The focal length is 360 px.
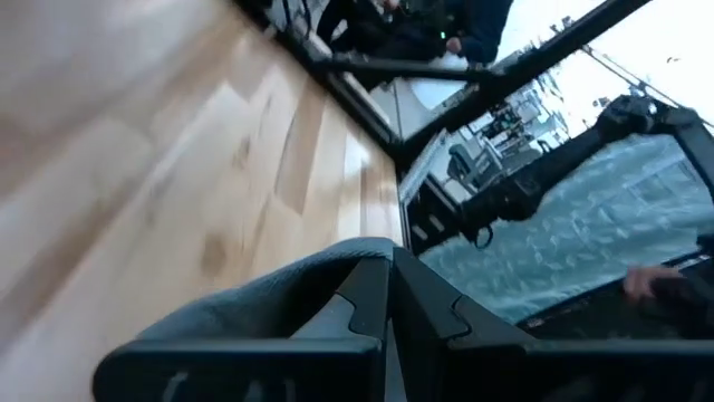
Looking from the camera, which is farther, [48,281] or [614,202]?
[614,202]

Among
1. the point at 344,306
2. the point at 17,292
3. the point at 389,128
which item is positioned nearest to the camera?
the point at 344,306

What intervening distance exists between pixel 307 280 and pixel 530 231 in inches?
106.00

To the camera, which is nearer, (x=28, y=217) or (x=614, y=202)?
(x=28, y=217)

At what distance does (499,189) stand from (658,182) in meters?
1.884

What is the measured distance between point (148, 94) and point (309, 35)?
382 millimetres

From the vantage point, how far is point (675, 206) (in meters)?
1.931

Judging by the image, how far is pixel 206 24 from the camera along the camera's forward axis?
0.414 metres

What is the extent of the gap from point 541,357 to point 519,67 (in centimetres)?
63.9

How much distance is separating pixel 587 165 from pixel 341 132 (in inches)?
94.55

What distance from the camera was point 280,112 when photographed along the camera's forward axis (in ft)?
1.467

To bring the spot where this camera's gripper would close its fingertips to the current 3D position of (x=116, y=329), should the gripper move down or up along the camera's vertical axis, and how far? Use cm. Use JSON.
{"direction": "down", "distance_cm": 4.7}

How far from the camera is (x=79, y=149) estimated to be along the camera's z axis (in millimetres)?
220

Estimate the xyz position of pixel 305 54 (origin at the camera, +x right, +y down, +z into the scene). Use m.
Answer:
(-0.086, -0.237, 0.570)

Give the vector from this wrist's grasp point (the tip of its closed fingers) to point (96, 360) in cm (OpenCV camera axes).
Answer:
(-13.8, 5.7, 6.4)

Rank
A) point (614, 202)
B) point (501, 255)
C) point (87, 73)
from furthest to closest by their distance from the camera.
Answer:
1. point (501, 255)
2. point (614, 202)
3. point (87, 73)

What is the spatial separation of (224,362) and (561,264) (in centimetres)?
259.8

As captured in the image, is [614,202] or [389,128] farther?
[614,202]

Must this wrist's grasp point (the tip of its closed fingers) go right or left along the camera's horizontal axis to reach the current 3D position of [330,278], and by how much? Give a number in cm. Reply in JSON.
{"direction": "left", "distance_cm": 1.9}

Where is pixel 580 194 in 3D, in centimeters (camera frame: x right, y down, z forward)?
(144.6, -6.0, 234.7)

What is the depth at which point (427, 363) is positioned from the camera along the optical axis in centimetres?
6.8

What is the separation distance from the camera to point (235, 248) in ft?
0.915

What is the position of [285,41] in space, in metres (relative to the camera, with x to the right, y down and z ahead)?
(-0.115, -0.250, 0.554)

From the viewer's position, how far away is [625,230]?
2061mm

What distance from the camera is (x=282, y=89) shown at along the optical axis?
0.483m

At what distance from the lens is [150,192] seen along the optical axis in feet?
0.801

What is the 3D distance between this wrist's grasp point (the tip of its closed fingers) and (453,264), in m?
2.892
